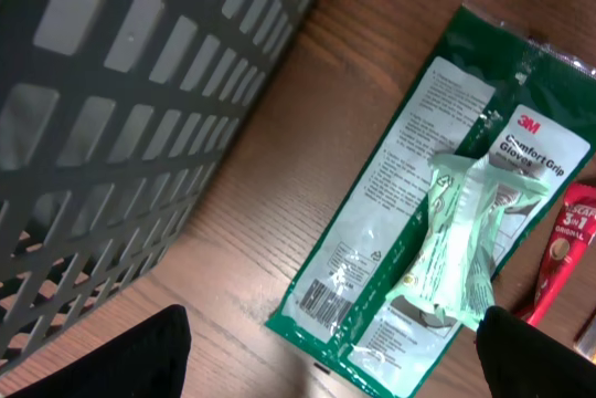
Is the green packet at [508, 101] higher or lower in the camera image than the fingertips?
Higher
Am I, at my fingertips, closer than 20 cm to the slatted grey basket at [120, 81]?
Yes
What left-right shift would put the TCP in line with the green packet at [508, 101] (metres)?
Right 0.131 m
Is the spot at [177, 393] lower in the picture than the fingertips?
Yes
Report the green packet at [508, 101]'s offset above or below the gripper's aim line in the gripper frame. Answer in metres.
Up 0.022 m
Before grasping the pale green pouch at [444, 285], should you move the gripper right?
Yes
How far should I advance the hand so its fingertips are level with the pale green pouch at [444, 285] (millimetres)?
123 mm
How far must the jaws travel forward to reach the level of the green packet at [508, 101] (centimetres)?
19.4 cm
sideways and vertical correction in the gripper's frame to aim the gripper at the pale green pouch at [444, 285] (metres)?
Right 0.079 m, then down 0.088 m
